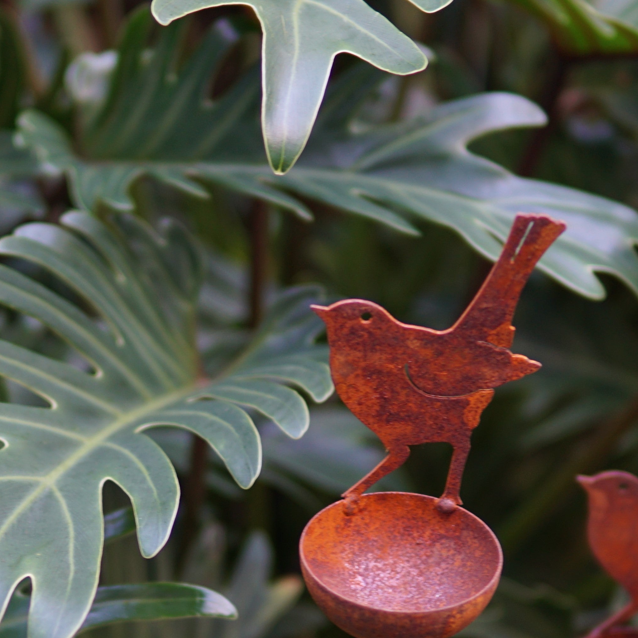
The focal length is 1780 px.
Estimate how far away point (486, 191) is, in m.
0.88
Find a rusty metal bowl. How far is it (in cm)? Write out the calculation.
Pixel: (398, 568)
Edges: (300, 555), (497, 578)
Size in the image = sqrt((497 - 300)**2 + (578 - 555)**2) = 198 px
Real size ~ 7.3 cm
Distance from the camera = focal length * real size / size in the image = 1780 * 7.3 / 198 = 65.6 cm
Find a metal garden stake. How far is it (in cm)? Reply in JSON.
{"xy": [407, 531], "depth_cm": 67.6}
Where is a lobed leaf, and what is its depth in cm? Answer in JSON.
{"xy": [338, 161], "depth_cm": 92.8}
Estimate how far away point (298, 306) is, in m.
0.90
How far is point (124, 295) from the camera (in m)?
0.85
